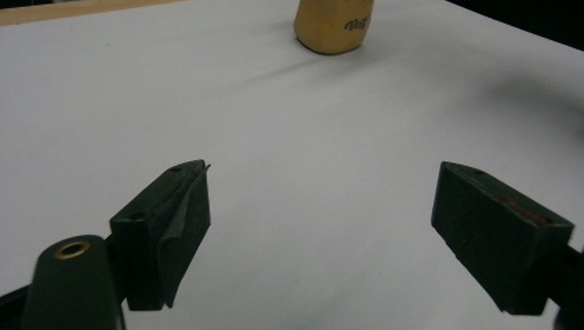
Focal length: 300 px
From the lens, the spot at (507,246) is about 0.070 m away.
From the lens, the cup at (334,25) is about 0.304 m away.
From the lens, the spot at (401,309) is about 0.152 m away.
